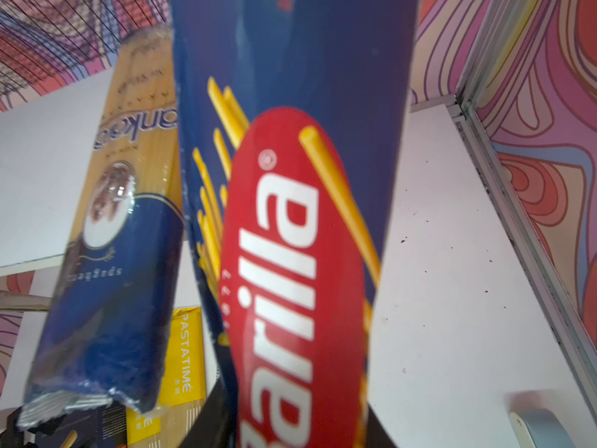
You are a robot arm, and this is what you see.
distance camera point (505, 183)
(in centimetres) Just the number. 51.1
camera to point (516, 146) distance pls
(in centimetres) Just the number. 48.0
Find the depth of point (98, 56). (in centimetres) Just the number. 40.5
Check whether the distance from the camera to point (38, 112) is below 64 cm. Yep.
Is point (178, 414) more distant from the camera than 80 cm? Nope.
